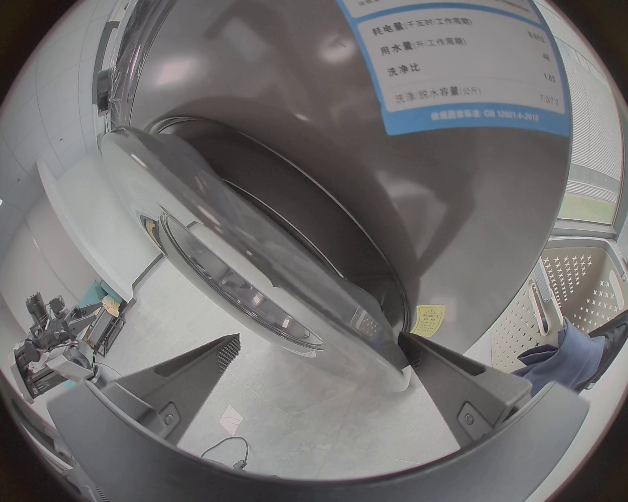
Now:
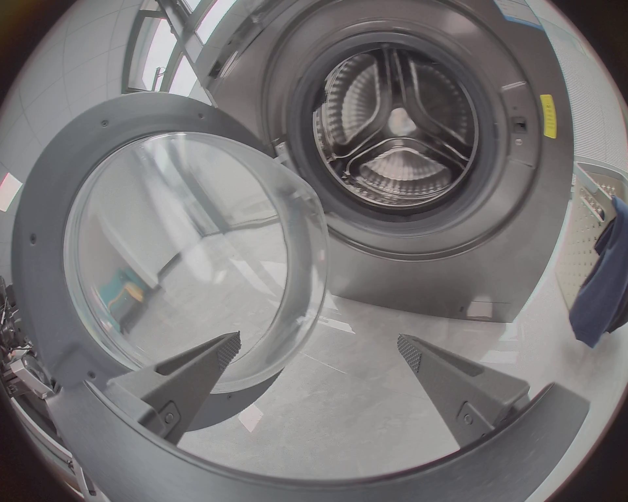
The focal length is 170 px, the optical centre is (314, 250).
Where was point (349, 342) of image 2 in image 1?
[280, 380]
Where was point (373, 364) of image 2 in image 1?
[294, 402]
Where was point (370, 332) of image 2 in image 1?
[296, 374]
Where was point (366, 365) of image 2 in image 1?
[289, 402]
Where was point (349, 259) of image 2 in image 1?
hidden
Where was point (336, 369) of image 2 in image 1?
[268, 401]
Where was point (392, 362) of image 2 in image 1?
[309, 403]
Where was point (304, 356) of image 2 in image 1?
[246, 387]
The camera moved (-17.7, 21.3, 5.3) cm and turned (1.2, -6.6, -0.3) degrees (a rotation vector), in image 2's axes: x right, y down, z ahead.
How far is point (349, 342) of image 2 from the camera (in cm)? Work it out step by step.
Match in image 1: (280, 380)
Lens distortion: too large to triangulate
Estimated depth ≈ 48.1 cm
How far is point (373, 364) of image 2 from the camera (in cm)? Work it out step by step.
Match in image 1: (294, 402)
Lens distortion: too large to triangulate
Estimated depth ≈ 39.6 cm
